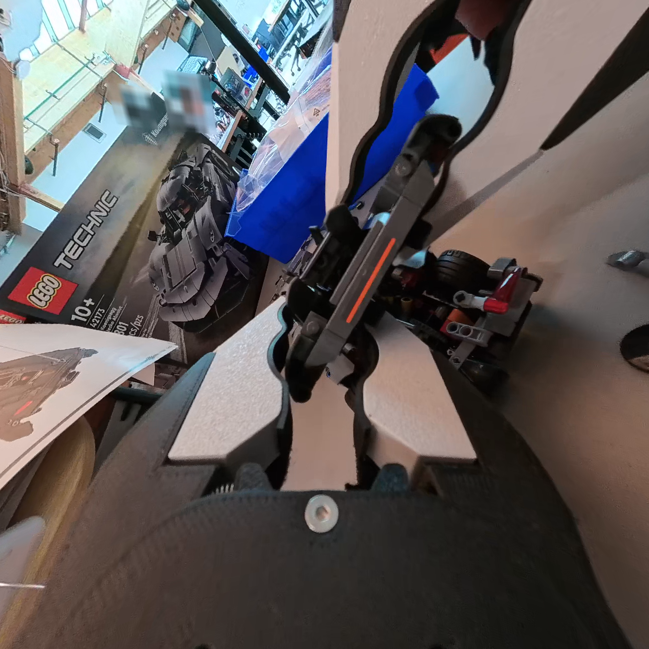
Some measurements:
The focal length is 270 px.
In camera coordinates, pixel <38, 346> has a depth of 21.8 centimetres.
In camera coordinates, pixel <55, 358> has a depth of 20.7 centimetres.
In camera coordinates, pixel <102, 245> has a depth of 32.8 centimetres.
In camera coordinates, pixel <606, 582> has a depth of 10.9 centimetres.
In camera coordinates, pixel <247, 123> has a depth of 257.9 centimetres.
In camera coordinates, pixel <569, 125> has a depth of 7.9 centimetres.
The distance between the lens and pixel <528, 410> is 14.9 centimetres.
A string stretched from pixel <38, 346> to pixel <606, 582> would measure 36.8 centimetres.
